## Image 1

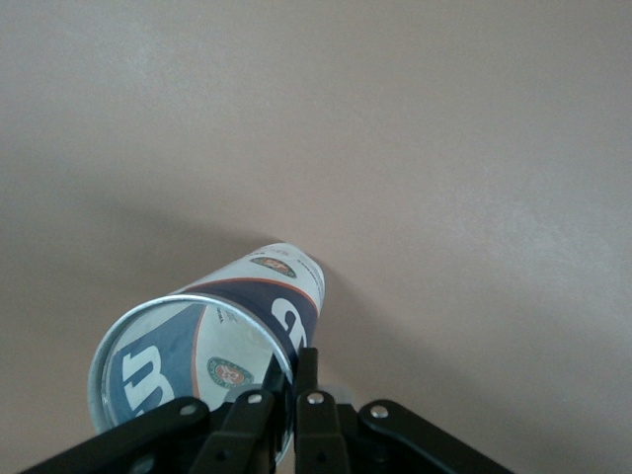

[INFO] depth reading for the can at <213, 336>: 0.21 meters.
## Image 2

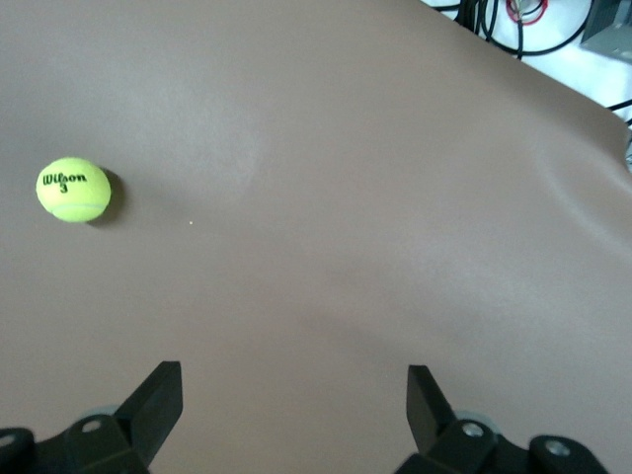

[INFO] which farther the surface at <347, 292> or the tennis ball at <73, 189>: The surface at <347, 292>.
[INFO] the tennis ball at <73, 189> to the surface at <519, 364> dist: 0.56 meters.
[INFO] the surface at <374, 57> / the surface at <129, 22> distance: 0.28 meters.
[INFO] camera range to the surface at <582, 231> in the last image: 0.47 meters.
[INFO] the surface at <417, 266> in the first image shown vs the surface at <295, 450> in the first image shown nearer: The surface at <295, 450> in the first image shown.
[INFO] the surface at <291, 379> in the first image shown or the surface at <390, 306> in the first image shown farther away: The surface at <390, 306> in the first image shown.
